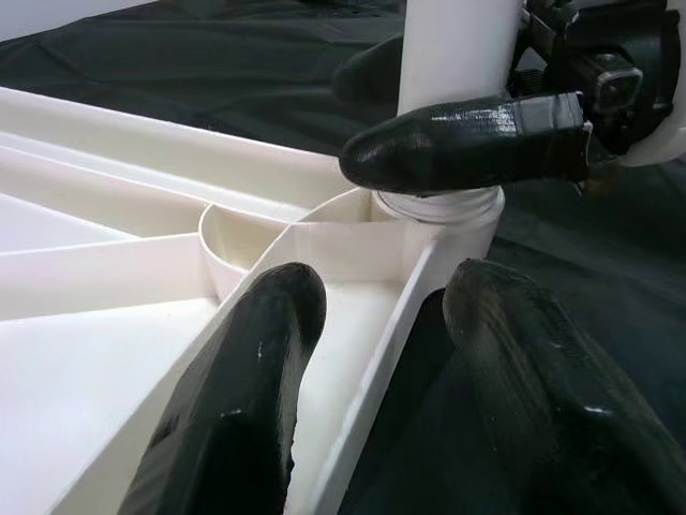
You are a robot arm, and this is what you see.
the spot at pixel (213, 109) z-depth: 10.7 inches
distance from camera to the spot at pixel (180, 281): 6.0 inches
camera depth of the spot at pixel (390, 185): 5.0 inches
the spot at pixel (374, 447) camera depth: 4.7 inches
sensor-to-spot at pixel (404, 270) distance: 6.2 inches
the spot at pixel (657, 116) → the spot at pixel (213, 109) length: 9.2 inches
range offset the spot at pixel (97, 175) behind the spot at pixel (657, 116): 2.0 inches
